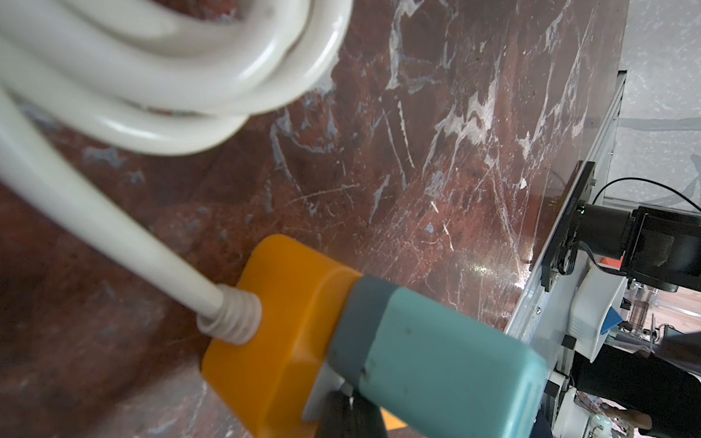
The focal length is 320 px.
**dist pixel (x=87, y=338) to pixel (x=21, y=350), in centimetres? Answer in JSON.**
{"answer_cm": 1.1}

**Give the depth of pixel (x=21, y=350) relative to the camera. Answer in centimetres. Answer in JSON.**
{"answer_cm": 6.5}

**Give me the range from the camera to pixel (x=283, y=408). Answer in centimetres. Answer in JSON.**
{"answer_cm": 8.0}

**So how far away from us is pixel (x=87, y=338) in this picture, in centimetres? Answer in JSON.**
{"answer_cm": 7.3}

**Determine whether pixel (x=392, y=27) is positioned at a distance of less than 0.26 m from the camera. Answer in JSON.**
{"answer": true}

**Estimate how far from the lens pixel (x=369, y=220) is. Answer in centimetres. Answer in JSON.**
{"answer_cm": 13.9}

